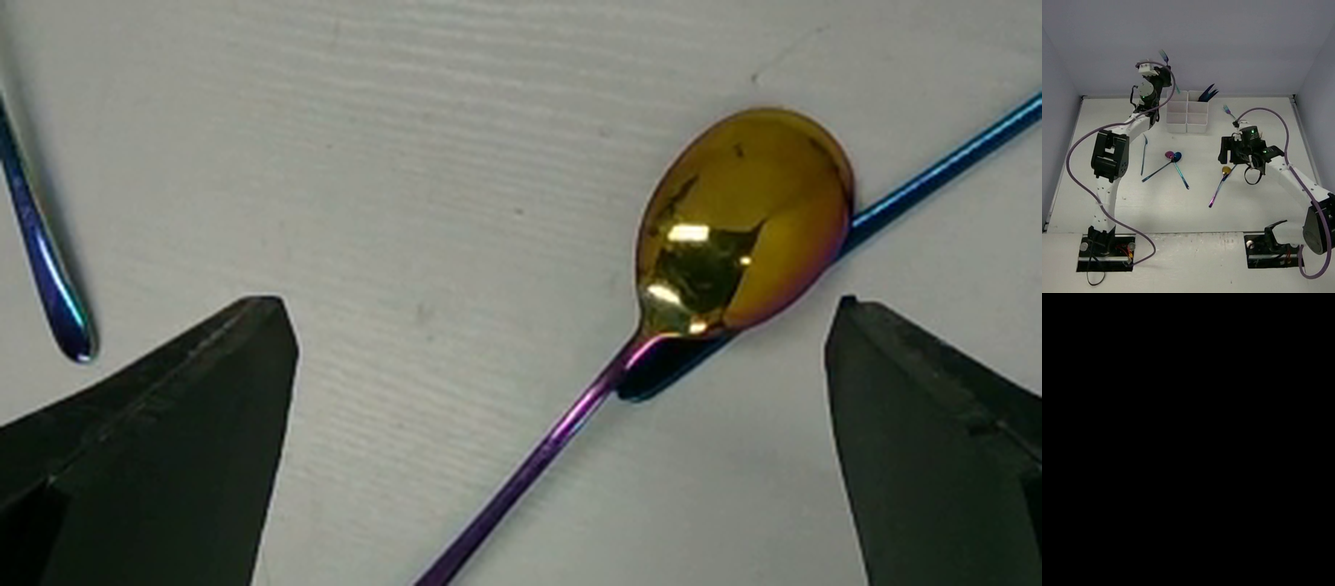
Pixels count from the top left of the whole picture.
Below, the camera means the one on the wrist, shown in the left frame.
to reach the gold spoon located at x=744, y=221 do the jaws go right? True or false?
true
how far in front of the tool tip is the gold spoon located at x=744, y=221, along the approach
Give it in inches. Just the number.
2.7
